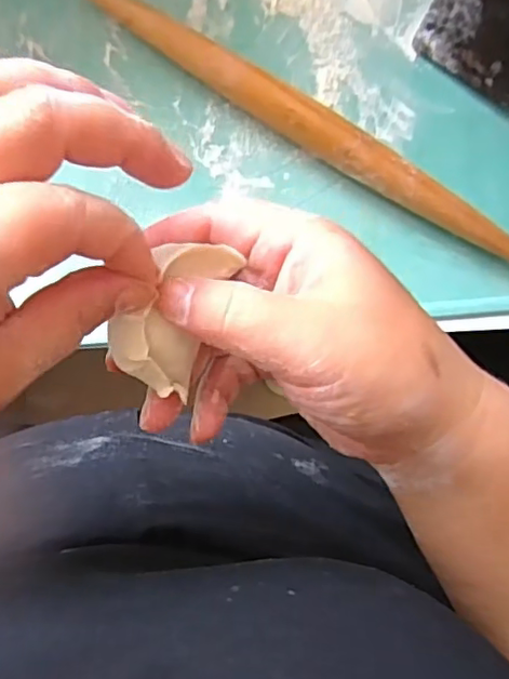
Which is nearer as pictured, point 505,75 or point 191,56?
point 191,56

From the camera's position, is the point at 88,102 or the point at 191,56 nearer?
the point at 88,102

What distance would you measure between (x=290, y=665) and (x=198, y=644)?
2.9 cm

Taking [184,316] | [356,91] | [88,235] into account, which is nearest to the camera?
[88,235]

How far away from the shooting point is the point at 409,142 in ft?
1.505

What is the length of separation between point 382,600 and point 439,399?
0.073 metres

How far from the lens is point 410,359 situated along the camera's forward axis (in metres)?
0.198

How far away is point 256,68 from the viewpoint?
1.349 ft

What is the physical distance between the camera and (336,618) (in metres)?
0.199

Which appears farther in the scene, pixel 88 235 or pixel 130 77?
pixel 130 77

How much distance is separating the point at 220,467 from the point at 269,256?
0.555ft

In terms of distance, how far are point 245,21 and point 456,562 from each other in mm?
353

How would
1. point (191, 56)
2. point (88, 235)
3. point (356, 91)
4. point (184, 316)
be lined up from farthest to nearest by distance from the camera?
point (356, 91) > point (191, 56) > point (184, 316) > point (88, 235)

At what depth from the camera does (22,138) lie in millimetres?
164

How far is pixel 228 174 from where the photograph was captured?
42.5cm

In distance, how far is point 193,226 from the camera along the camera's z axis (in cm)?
22.2

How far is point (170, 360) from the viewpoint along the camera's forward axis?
213 millimetres

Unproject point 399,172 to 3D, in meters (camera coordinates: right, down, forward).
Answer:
(0.088, -0.100, 0.424)

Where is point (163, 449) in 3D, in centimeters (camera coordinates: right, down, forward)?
(-5.2, 6.3, 35.2)

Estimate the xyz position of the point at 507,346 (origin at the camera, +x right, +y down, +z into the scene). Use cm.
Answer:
(23.2, 1.1, 61.7)

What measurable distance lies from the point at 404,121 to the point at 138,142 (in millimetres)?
317

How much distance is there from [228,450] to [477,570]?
15.8 centimetres

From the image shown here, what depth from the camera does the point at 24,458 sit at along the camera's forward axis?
0.349m
